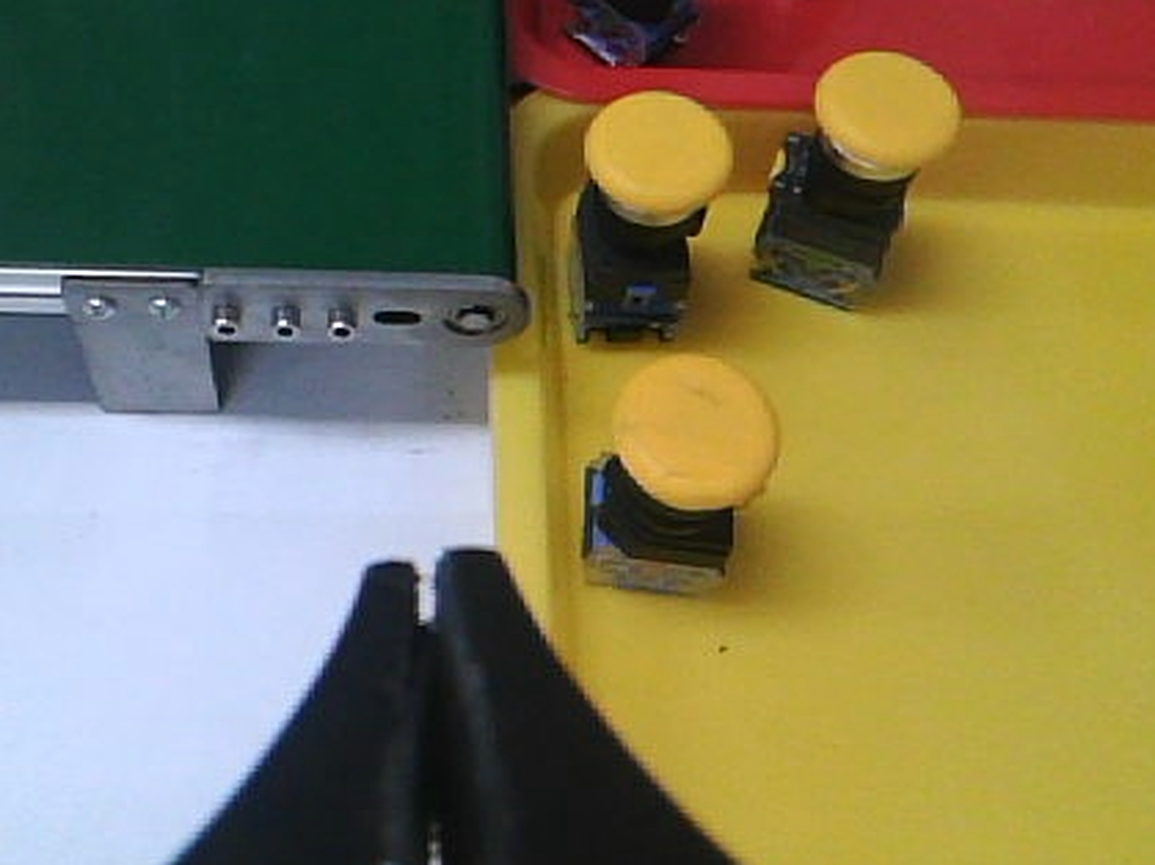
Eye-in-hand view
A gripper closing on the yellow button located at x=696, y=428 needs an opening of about 4 cm.
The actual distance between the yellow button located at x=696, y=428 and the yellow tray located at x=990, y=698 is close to 12 cm.
